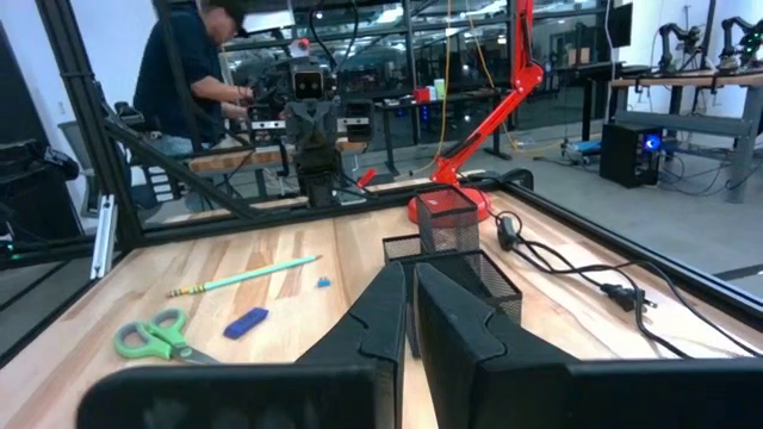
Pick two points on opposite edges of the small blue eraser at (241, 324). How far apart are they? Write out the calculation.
Real size ≈ 5.1 cm
Opposite edges: (227, 336), (264, 308)
Size in the image = sqrt((264 - 227)^2 + (336 - 308)^2) = 46 px
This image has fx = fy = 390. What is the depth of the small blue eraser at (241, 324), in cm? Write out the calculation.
Depth = focal length * real size / size in the image = 390 * 5.1 / 46 = 43.2 cm
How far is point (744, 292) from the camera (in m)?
0.371
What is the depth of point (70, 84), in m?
0.630
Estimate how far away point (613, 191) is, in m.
3.021
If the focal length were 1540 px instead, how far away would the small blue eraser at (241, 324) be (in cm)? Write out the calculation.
Depth = focal length * real size / size in the image = 1540 * 5.1 / 46 = 170.7 cm
